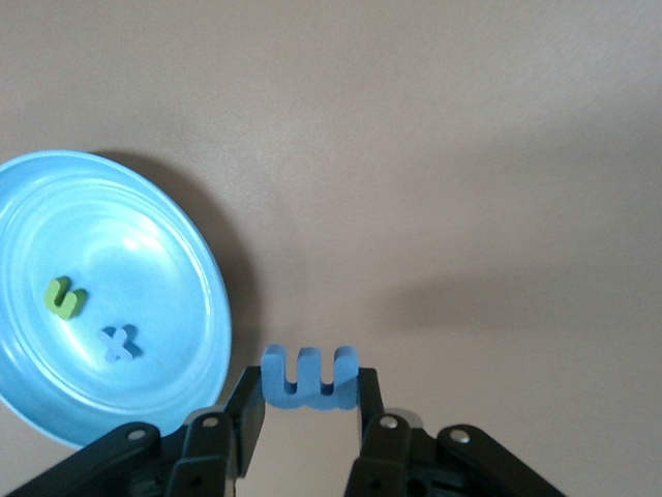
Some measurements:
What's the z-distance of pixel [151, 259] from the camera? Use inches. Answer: 10.1 in
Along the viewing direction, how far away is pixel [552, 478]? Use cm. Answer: 24.1 cm
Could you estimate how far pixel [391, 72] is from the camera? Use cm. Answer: 21.1 cm
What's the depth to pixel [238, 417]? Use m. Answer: 0.123 m
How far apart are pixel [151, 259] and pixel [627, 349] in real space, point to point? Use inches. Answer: 11.2 in
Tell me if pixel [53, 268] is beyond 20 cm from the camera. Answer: Yep
